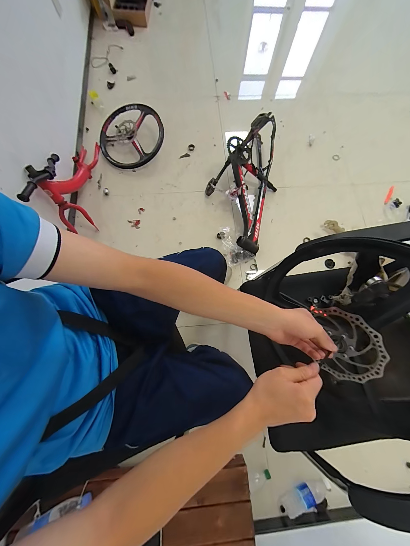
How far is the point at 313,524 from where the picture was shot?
78.4 cm

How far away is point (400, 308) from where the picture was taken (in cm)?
35.3

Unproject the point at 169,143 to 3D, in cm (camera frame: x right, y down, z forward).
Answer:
(-24.3, -88.6, 136.0)

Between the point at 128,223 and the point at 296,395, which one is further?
the point at 128,223

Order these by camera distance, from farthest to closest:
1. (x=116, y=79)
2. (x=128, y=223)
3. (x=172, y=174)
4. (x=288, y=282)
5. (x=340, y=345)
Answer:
(x=116, y=79), (x=172, y=174), (x=128, y=223), (x=288, y=282), (x=340, y=345)

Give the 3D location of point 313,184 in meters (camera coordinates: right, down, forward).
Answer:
(0.713, -0.580, 1.303)

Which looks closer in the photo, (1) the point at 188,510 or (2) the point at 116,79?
(1) the point at 188,510

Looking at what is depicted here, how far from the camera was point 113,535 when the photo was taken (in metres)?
0.22

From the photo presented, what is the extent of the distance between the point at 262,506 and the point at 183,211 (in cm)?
147.8

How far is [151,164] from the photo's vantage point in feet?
4.34

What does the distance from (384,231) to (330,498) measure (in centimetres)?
115.1

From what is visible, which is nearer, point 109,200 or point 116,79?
point 109,200

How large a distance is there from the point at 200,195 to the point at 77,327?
106.1cm

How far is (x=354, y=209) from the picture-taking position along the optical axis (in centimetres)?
122.9

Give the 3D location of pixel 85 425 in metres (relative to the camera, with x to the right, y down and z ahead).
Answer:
(-0.233, 0.298, 0.386)

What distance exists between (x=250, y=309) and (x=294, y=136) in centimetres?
158.0

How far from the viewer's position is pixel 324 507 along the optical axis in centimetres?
82.9

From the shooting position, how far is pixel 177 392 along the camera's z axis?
17.42 inches

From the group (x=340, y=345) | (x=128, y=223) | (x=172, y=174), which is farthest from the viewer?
(x=172, y=174)

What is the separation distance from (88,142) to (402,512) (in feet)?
6.43

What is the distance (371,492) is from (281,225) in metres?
1.12

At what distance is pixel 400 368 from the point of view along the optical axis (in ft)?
1.31

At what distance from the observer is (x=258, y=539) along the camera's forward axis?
29.61 inches
